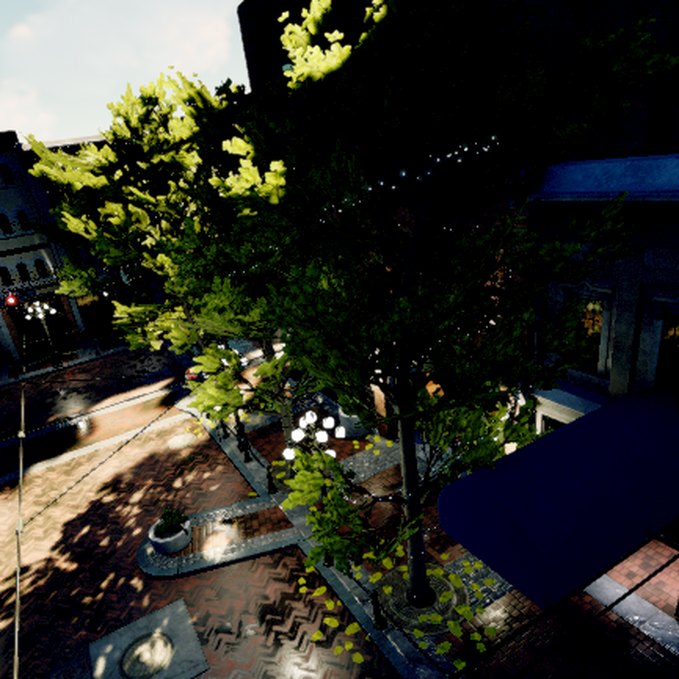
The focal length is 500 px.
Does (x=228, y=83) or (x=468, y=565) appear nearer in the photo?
(x=468, y=565)

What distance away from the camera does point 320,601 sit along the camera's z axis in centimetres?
1034

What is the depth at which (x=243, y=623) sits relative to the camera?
9988mm

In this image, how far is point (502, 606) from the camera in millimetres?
9677

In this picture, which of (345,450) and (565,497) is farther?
(345,450)

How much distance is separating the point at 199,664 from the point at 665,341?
10087mm

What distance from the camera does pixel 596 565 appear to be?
6.49 metres

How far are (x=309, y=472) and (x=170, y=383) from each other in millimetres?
16739

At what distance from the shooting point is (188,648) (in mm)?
9522

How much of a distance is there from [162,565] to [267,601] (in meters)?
3.00

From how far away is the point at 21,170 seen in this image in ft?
91.8

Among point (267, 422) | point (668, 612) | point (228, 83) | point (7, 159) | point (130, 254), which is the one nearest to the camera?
point (668, 612)

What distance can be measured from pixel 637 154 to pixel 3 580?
17.5m

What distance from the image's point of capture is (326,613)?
1002 centimetres

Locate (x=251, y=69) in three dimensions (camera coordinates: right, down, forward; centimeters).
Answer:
(-284, -843, 1642)

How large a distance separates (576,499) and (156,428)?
15982 mm

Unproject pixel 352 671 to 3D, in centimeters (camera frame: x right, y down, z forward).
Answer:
(22, 612, 878)

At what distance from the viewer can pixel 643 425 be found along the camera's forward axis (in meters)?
7.61

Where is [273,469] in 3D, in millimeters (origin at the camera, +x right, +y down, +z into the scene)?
(-2044, 4036, 14976)

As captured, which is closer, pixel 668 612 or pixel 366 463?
pixel 668 612

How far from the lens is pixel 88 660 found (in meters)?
9.47

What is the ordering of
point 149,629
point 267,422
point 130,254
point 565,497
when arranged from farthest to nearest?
point 267,422, point 130,254, point 149,629, point 565,497

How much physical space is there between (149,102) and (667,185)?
43.2ft
